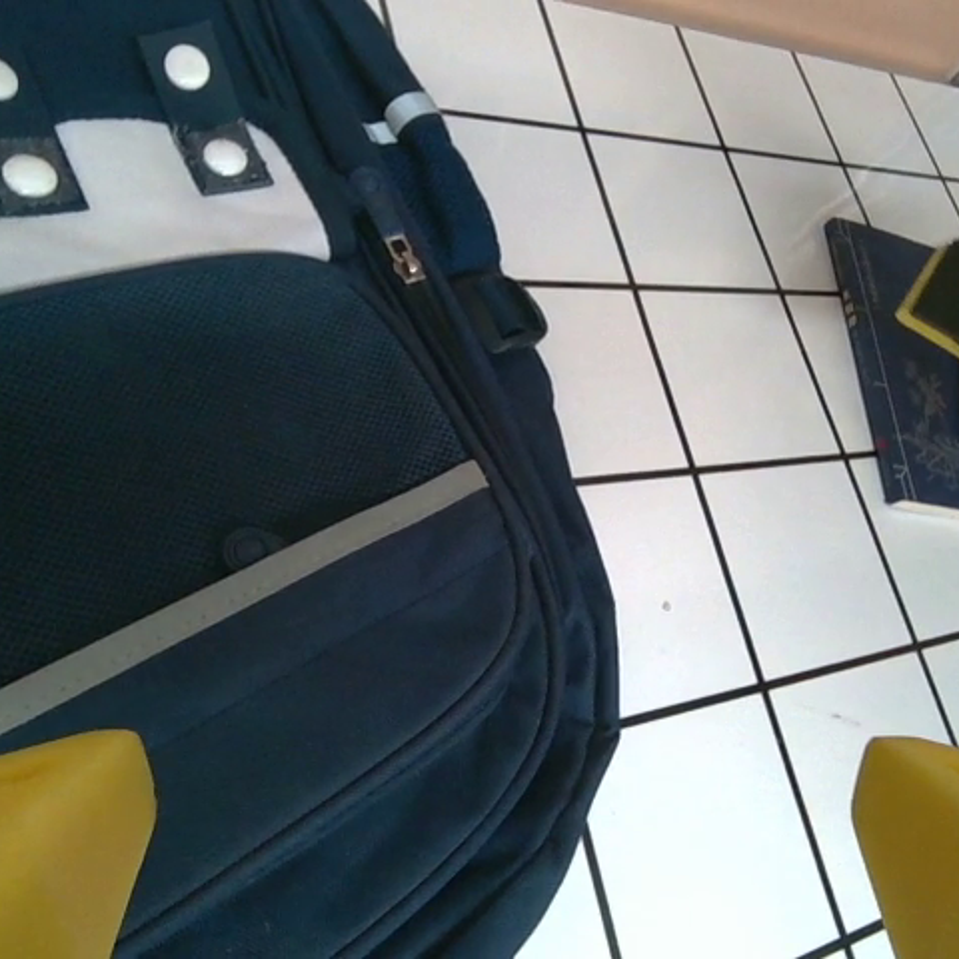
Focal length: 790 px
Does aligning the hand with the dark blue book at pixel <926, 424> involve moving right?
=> Yes.
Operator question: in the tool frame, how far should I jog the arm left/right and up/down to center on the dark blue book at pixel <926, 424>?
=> 23.3 cm right; 8.9 cm down.
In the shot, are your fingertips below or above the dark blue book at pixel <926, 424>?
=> Below.
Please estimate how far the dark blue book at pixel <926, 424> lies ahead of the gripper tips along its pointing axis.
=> 33.2 cm.
